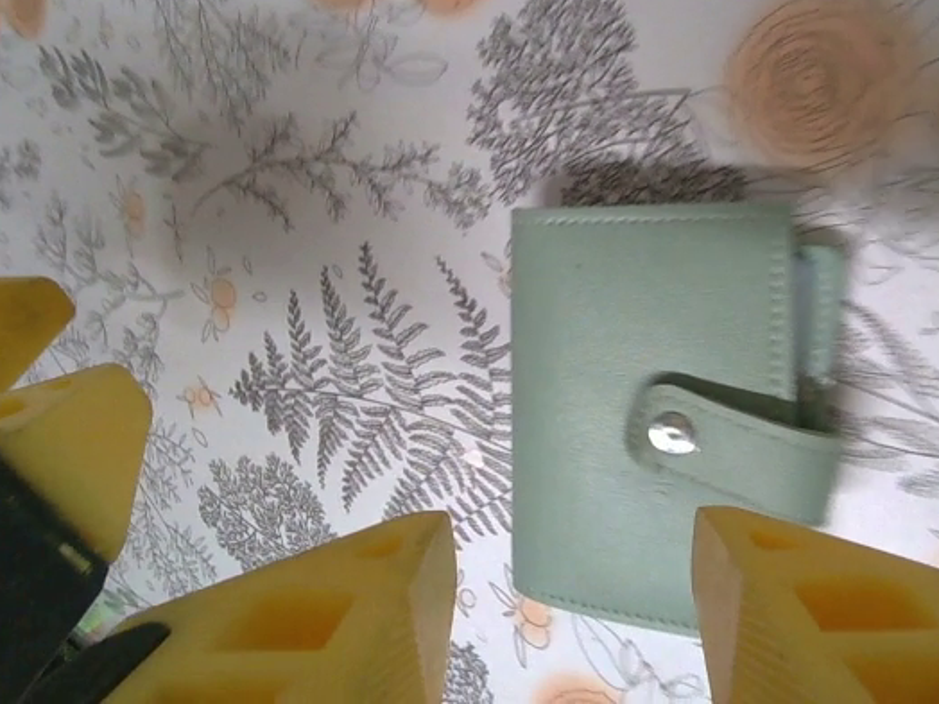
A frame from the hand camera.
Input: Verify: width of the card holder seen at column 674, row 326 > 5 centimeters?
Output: yep
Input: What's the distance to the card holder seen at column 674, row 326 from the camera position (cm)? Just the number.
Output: 16.1
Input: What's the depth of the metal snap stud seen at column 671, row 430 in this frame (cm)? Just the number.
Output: 16.1
